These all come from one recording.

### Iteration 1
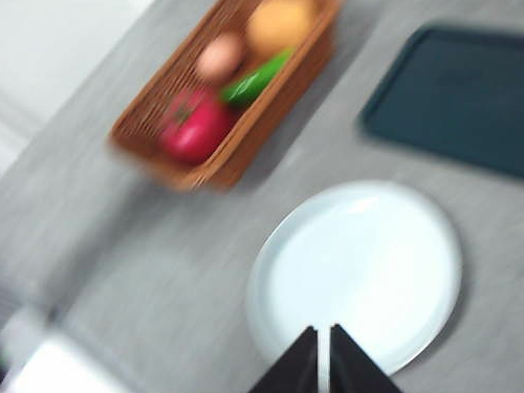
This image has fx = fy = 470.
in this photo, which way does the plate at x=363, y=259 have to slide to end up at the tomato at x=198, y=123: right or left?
left

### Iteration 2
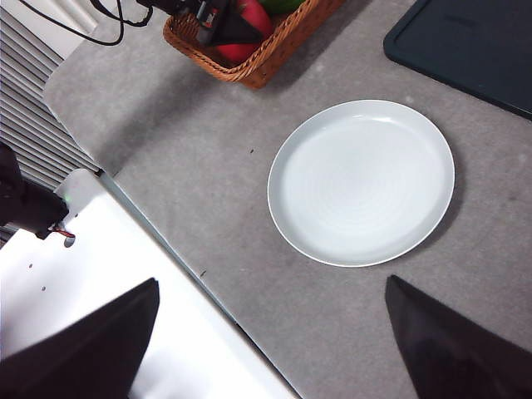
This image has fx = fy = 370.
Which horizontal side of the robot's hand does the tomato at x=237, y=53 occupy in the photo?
left
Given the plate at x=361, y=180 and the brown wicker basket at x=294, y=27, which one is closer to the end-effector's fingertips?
the plate

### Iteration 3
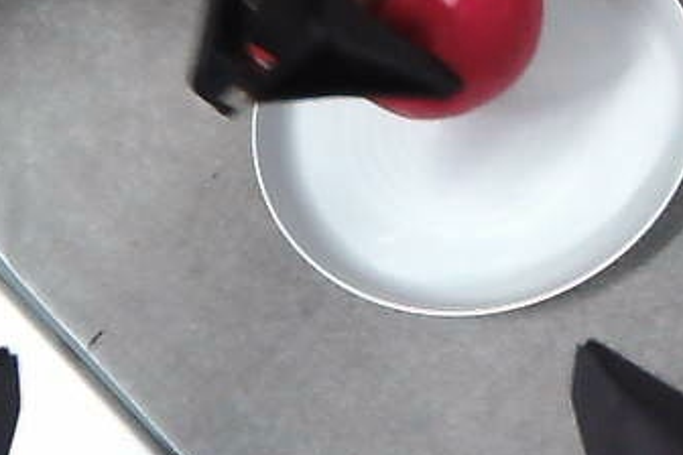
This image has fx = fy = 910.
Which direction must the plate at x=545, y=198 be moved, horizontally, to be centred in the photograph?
left
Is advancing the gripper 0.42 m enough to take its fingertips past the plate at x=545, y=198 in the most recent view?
yes
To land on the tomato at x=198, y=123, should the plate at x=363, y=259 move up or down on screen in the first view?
up
